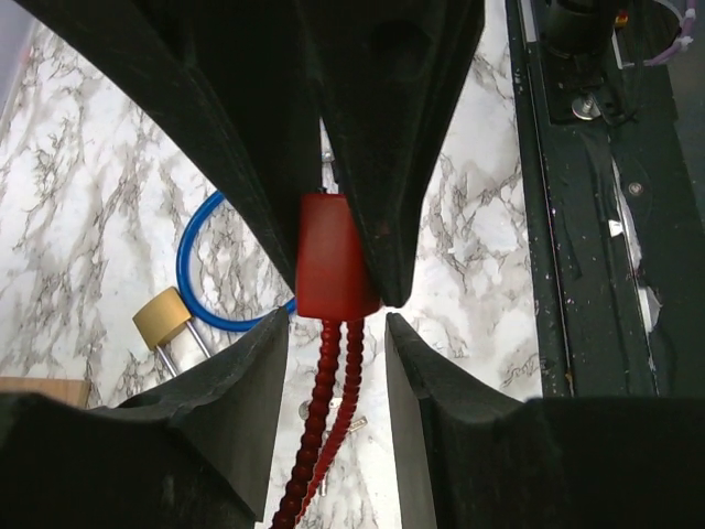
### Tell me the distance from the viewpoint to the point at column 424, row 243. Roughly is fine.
43 centimetres

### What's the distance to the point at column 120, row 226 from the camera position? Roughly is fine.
53 centimetres

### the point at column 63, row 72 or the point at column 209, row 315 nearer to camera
the point at column 209, row 315

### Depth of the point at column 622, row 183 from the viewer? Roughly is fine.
41 centimetres

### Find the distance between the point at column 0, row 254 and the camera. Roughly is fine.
56 centimetres

